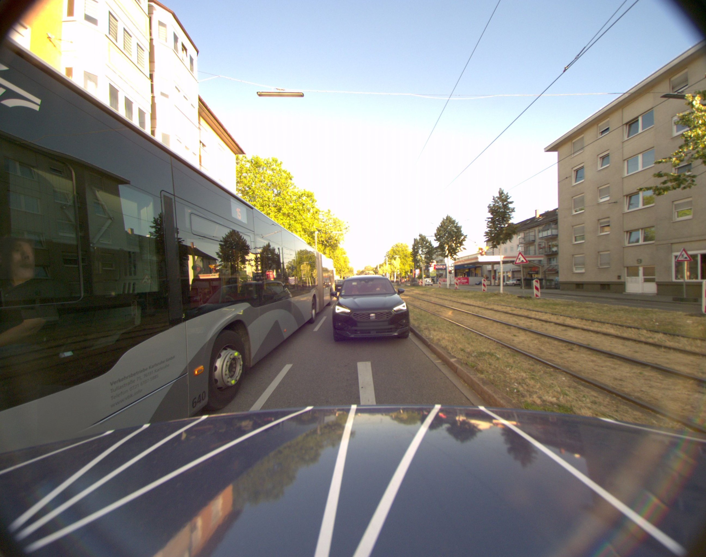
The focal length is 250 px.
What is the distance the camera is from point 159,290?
6.71 feet

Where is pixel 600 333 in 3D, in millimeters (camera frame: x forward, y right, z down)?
(6732, 6691, 1424)

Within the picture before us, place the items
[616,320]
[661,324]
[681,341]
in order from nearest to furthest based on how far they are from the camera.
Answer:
[681,341] < [661,324] < [616,320]

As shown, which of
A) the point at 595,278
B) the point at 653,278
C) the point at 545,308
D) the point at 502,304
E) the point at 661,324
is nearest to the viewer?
the point at 661,324

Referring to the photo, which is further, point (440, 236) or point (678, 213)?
point (440, 236)

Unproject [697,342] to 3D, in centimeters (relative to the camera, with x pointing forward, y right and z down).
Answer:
(569, 788, 140)

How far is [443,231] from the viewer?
27218 millimetres

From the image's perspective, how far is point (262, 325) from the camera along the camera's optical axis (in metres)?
4.22

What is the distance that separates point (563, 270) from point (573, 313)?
18355 millimetres

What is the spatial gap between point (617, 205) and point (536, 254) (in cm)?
2630

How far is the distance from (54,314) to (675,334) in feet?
36.2

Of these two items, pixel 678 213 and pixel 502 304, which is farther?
pixel 678 213

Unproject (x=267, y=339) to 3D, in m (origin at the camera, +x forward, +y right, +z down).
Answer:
(4.47, -1.56, 1.05)

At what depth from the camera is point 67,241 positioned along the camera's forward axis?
57.8 inches

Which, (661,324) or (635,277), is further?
(635,277)

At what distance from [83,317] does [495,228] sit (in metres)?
19.9

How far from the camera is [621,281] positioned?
19.1 meters

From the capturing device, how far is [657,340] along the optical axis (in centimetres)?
594

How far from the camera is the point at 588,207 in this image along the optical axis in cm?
2159

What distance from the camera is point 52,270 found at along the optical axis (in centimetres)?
142

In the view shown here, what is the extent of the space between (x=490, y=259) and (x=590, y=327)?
1566 inches

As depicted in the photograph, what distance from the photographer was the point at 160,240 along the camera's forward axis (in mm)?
2097

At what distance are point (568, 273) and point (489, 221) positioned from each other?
12.9m
